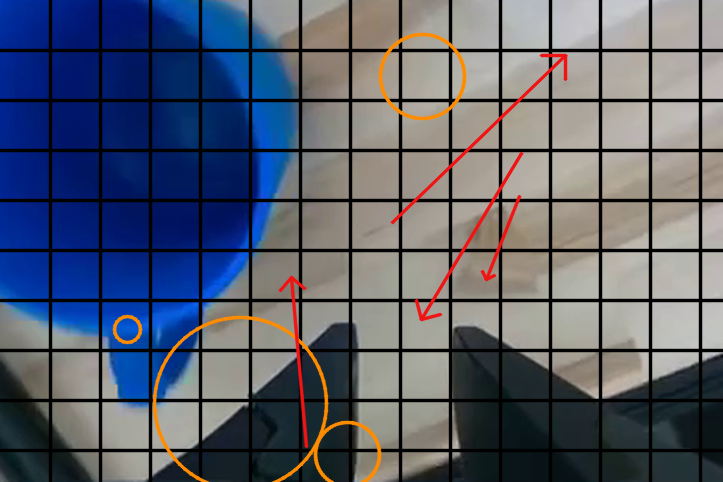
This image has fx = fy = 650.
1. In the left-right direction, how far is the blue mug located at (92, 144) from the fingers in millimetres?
left by 102
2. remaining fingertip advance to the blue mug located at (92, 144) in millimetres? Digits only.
134
